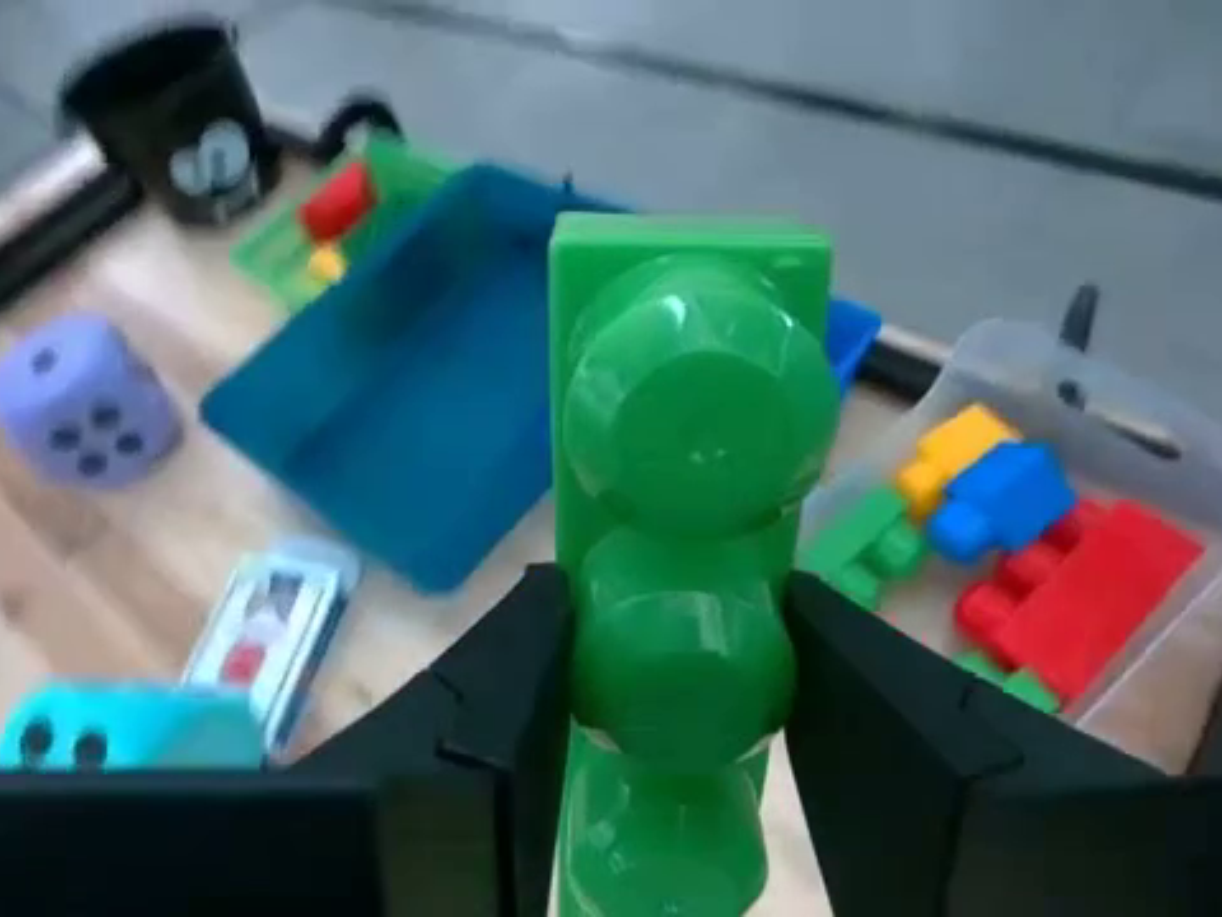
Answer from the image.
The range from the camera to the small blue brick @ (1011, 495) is 14 in.
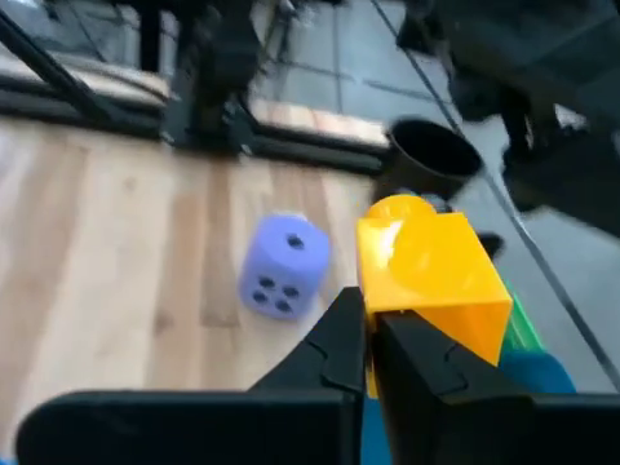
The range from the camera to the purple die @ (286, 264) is 16 in.
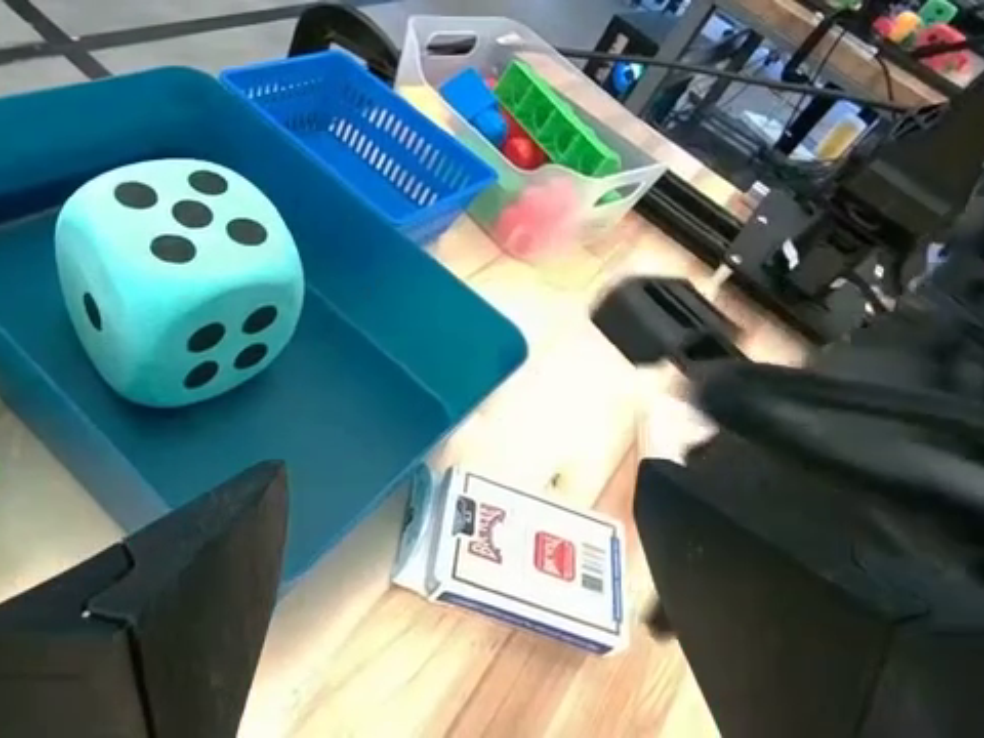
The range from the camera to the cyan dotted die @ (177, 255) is 10 in.
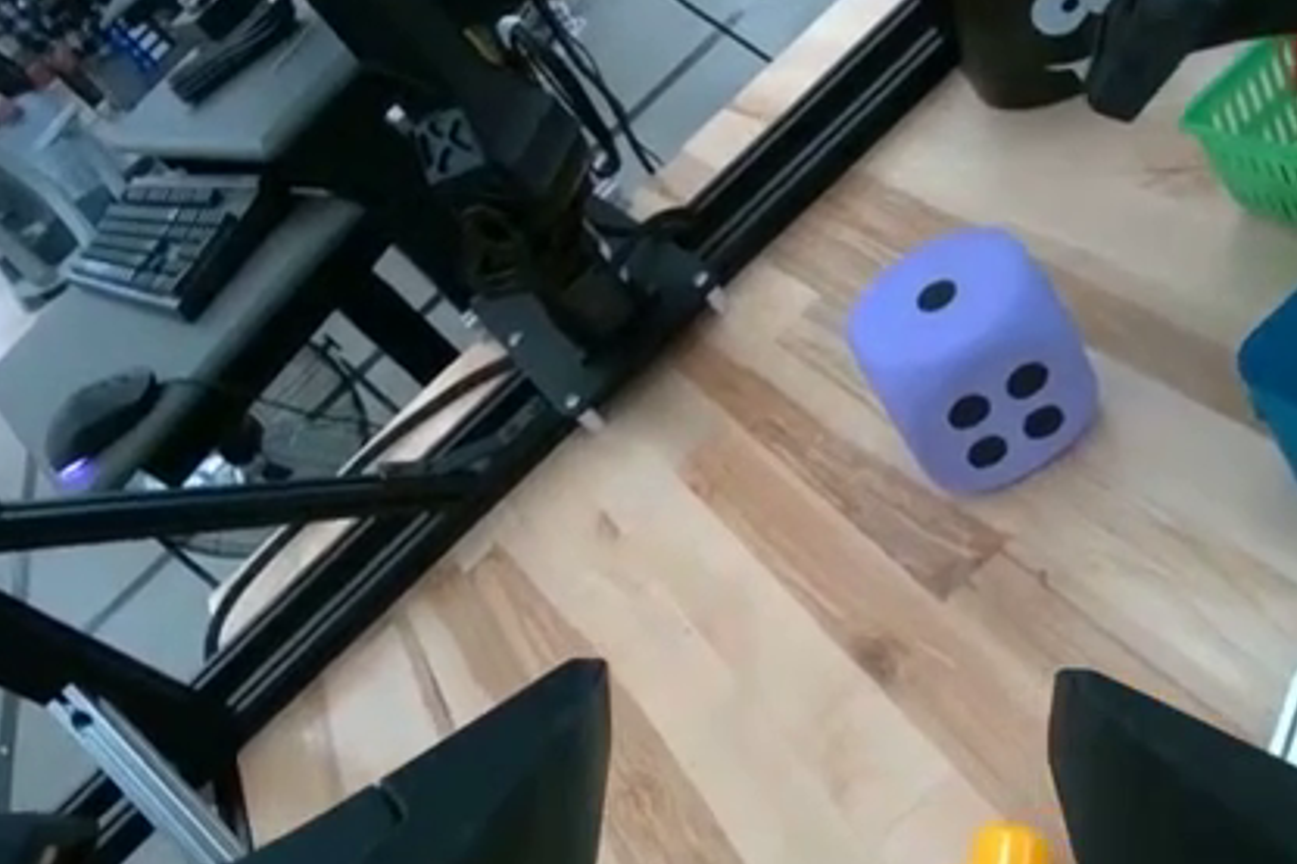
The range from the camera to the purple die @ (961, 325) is 15 in.
